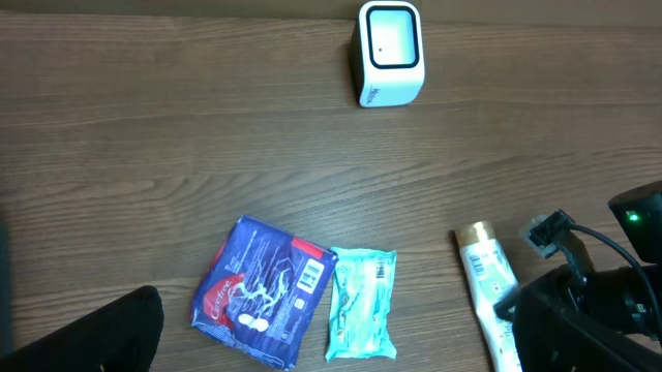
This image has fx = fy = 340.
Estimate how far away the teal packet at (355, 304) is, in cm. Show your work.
Actual size ≈ 7.0 cm
Edges: (331, 304), (389, 304)
Size in pixels = 389 - 331 = 58 px
Distance = focal length * actual size / size in pixels = 340 * 7.0 / 58 = 41.0 cm
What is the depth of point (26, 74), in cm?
42.6
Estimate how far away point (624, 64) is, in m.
0.634
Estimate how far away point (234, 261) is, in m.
0.350
